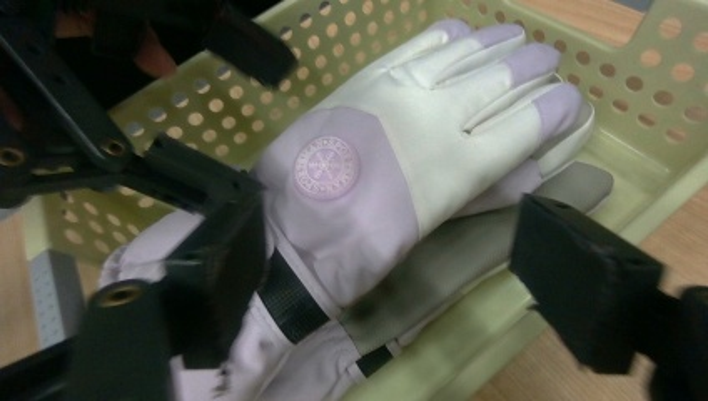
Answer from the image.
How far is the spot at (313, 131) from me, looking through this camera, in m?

0.170 meters

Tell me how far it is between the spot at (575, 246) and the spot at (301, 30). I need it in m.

0.208 meters

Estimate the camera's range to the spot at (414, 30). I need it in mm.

282 millimeters

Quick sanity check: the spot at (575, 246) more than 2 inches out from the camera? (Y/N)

Y

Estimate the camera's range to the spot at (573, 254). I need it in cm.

7.5 centimeters

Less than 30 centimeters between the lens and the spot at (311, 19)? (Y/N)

Y

